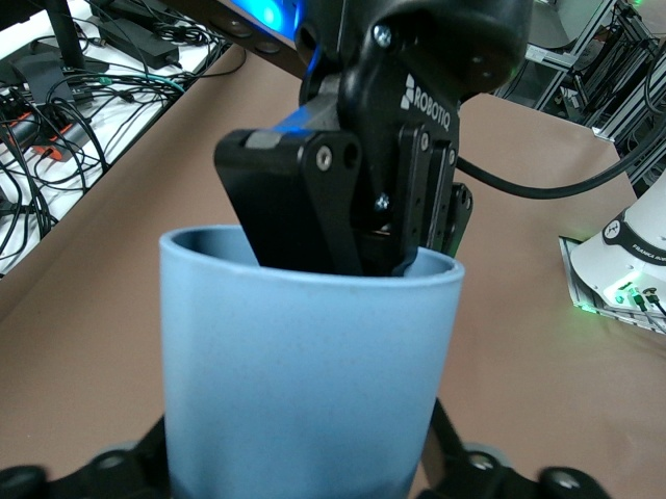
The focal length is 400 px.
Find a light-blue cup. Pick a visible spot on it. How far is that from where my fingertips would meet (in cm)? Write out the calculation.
Where the fingertips would meet: at (311, 406), depth ≈ 16.4 cm
Light-blue cup: at (302, 374), depth ≈ 8.4 cm
Forward = object depth − fingertip depth = 8.4 − 16.4 = -8.0 cm
Right of the fingertips ≈ 0.3 cm
Down from the fingertips ≈ -3.7 cm
Straight-line distance = √(forward² + right² + down²) = √((-8.0)² + 0.3² + (-3.7)²) = 8.8 cm
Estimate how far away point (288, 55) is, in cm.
18.7
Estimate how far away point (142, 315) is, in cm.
58.5
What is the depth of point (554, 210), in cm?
96.1
